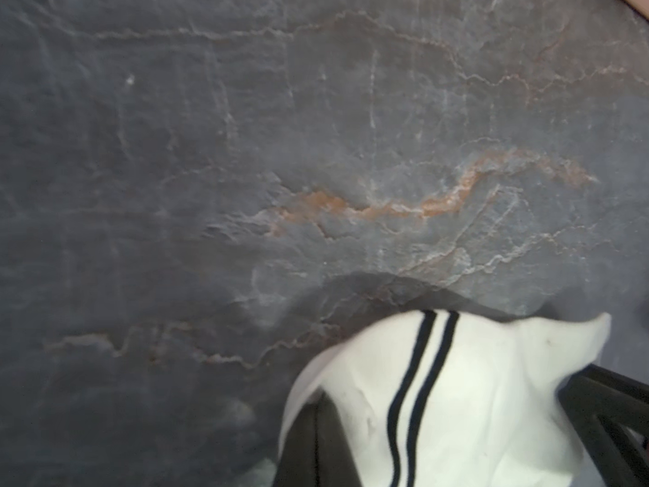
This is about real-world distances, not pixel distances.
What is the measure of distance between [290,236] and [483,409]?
11.0 centimetres

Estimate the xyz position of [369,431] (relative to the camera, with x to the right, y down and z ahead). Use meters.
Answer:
(0.015, 0.061, 0.107)

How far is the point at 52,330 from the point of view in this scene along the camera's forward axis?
0.065m

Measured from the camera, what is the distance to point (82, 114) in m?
0.064

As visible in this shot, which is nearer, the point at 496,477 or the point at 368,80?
the point at 368,80

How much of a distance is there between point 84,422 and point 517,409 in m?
0.167

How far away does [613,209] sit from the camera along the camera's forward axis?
0.180 metres

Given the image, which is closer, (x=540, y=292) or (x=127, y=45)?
(x=127, y=45)

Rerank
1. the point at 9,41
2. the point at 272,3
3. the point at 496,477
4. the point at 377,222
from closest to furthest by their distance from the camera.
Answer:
the point at 9,41 < the point at 272,3 < the point at 377,222 < the point at 496,477

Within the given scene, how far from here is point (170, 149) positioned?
7.3 centimetres

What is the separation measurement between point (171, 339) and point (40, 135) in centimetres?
5.1

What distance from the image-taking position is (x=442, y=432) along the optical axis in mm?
124

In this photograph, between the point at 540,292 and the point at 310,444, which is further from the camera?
the point at 540,292

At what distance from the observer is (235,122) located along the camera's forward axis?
8.0 cm

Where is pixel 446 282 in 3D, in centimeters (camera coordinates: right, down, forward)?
(4.7, 1.4, 12.3)

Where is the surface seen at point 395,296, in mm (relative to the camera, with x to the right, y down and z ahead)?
(25, 18, 111)

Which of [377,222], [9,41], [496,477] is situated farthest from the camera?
[496,477]

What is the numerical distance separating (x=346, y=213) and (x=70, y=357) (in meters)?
0.080

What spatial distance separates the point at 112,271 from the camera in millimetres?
69

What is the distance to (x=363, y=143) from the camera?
99 millimetres

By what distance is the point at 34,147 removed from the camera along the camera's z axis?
2.39 inches

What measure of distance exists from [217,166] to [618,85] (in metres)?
0.209

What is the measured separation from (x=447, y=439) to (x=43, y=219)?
0.148 meters
